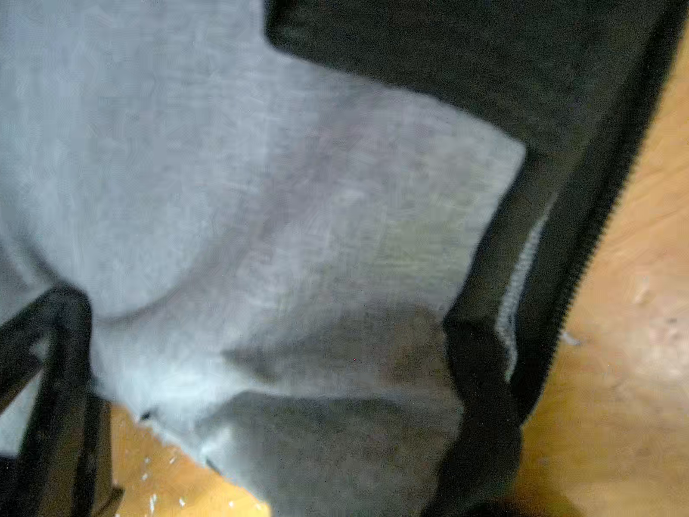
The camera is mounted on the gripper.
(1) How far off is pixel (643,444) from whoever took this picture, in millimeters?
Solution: 70 mm
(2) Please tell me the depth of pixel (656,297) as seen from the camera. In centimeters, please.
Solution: 7 cm
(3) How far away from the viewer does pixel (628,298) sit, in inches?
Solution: 3 in
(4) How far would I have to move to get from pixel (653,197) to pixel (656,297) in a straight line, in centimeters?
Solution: 2 cm
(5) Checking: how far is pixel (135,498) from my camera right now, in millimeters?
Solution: 229 mm
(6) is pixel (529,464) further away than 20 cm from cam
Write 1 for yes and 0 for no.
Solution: 0
